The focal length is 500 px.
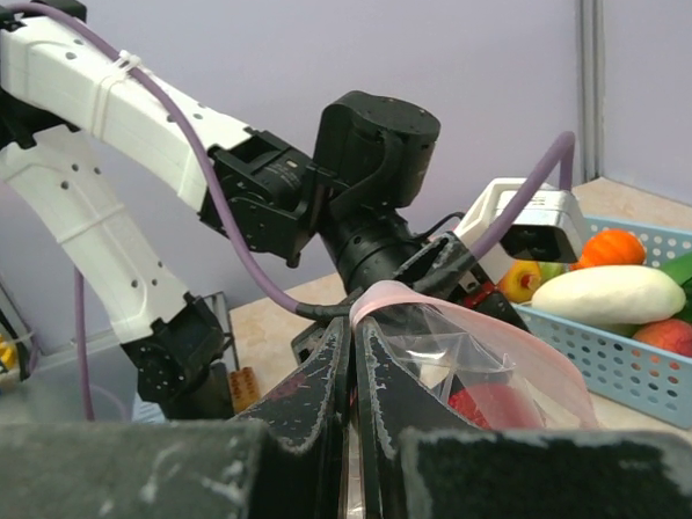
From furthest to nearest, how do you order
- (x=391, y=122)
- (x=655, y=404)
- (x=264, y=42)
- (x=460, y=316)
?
(x=264, y=42), (x=655, y=404), (x=391, y=122), (x=460, y=316)

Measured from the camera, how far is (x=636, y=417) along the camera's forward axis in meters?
0.437

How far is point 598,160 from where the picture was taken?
930 mm

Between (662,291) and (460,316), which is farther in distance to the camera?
(662,291)

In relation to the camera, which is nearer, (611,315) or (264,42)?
(611,315)

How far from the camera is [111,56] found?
382 millimetres

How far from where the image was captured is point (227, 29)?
695mm

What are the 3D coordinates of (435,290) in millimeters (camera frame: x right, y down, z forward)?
(43, 15, 237)

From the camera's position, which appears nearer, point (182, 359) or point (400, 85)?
point (182, 359)

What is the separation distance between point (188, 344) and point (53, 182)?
184 mm

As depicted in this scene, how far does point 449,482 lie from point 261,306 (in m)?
0.762

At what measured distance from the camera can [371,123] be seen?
0.942ft

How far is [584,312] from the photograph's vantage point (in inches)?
17.58

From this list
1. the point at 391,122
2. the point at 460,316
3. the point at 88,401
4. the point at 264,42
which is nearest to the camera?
the point at 460,316

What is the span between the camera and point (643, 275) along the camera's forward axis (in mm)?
438

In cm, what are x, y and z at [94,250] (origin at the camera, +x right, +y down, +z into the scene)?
(-21.9, -0.8, 44.6)

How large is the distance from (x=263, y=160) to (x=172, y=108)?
73mm

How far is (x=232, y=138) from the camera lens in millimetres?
356

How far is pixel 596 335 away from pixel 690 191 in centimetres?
49.6

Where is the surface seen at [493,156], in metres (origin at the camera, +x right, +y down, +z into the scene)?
(0.264, -0.184, 0.888)

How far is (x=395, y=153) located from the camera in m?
0.290

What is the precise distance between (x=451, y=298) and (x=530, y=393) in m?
0.118

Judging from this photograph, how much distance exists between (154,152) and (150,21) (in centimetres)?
40.6
